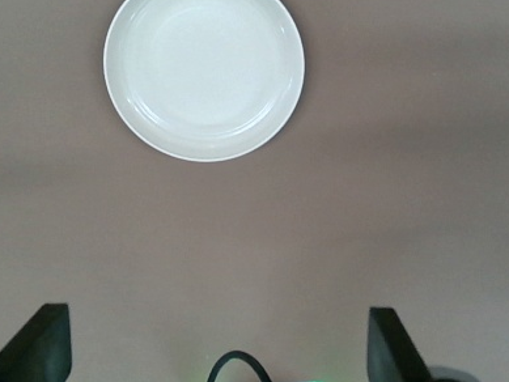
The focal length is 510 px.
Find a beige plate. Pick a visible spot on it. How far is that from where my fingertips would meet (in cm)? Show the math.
Where the fingertips would meet: pixel (223, 318), depth ≈ 16.4 cm
Beige plate: pixel (203, 64), depth ≈ 52.2 cm
Forward = object depth − fingertip depth = 52.2 − 16.4 = 35.8 cm
Right of the fingertips ≈ -4.4 cm
Down from the fingertips ≈ -13.1 cm
Total distance = √(forward² + right² + down²) = √(35.8² + (-4.4)² + (-13.1)²) = 38.4 cm
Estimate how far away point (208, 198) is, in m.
0.582
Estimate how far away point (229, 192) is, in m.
0.580
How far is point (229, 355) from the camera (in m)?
0.669
